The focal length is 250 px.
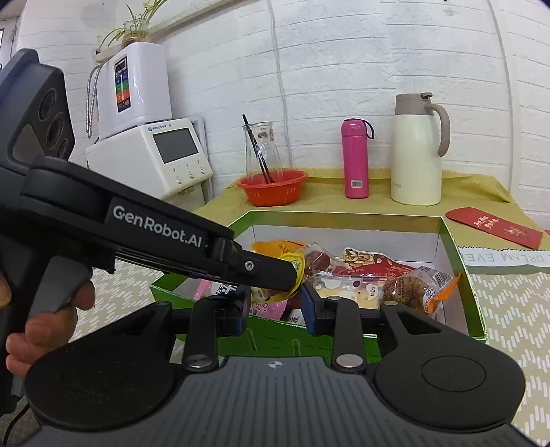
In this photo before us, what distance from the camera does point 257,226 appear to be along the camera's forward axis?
39.5 cm

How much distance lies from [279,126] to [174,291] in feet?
1.968

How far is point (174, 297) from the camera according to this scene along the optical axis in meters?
0.203

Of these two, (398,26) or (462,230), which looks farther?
(398,26)

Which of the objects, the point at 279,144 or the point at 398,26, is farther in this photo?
the point at 279,144

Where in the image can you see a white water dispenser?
(151, 161)

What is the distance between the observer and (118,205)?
0.220 feet

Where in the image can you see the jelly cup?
(300, 265)

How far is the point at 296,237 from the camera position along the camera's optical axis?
14.75 inches

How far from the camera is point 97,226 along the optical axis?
0.201ft

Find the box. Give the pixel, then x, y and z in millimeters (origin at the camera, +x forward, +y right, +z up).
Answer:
(344,216), at (334, 90, 10)

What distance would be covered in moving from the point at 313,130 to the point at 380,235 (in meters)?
0.460

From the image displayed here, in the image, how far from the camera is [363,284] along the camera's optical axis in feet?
0.690

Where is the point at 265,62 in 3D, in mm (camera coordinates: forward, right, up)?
(651, -30, 478)

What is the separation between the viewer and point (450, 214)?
450 mm

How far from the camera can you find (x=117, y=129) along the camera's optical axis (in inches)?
27.05

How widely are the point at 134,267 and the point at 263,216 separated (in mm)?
255

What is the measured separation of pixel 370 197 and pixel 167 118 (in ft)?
2.174

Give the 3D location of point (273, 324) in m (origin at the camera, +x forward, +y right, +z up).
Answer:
(0.163, -0.002, -0.067)

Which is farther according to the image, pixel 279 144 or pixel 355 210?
pixel 279 144
